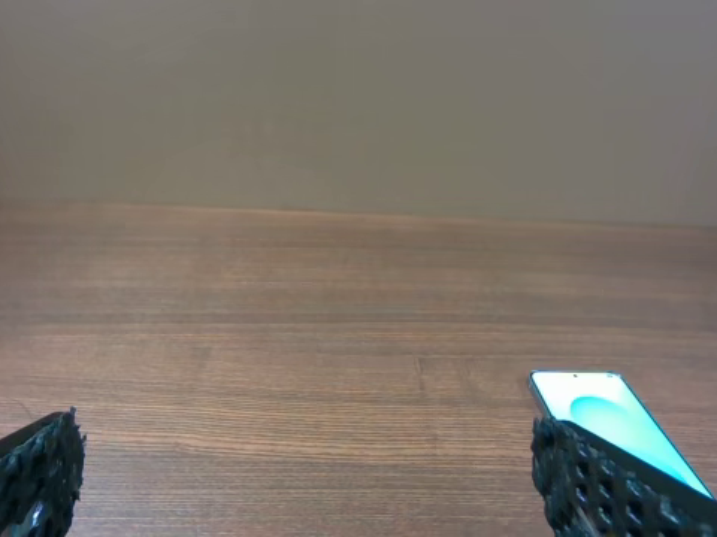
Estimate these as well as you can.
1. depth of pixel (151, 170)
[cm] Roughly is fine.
59 centimetres
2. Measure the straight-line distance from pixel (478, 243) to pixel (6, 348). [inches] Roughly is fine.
19 inches
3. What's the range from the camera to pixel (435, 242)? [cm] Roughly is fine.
58 centimetres
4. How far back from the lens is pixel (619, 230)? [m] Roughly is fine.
0.65 metres
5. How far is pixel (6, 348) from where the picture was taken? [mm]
355 millimetres
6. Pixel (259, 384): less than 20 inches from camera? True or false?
True
